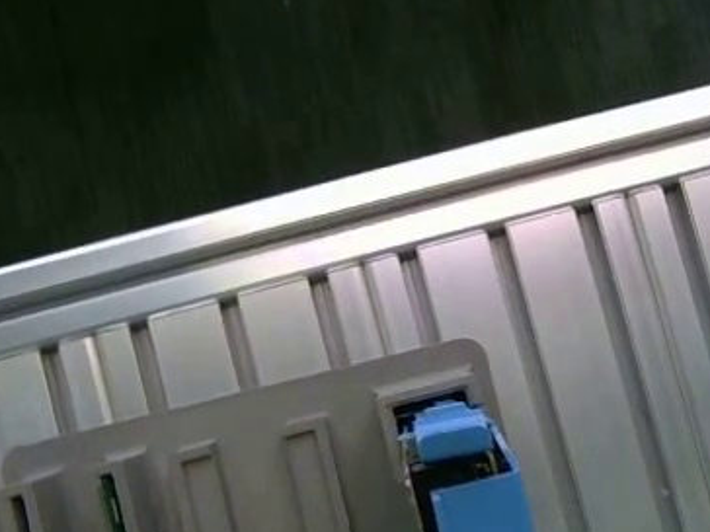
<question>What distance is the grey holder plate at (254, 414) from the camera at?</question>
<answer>approx. 0.322 m</answer>
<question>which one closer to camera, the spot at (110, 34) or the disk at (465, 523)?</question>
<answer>the disk at (465, 523)</answer>
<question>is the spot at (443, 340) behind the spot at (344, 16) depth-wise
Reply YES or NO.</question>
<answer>NO</answer>
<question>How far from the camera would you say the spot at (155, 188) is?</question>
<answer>approx. 1.190 m</answer>
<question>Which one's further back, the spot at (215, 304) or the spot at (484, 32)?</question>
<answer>the spot at (484, 32)</answer>
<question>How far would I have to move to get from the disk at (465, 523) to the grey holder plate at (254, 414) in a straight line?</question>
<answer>approx. 0.170 m</answer>
